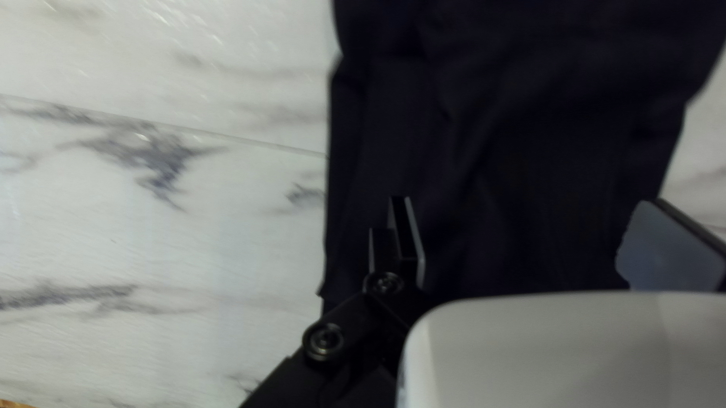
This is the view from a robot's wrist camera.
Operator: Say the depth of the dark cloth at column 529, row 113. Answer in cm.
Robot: 20.9 centimeters.
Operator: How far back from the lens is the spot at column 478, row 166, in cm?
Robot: 22.1 centimeters.
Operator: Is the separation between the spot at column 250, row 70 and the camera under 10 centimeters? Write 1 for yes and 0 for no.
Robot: 0
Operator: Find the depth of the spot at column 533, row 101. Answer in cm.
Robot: 20.4 centimeters.
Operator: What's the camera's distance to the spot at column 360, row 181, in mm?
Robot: 230 millimeters.
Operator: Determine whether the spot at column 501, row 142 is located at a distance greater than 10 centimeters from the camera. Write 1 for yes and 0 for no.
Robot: 1
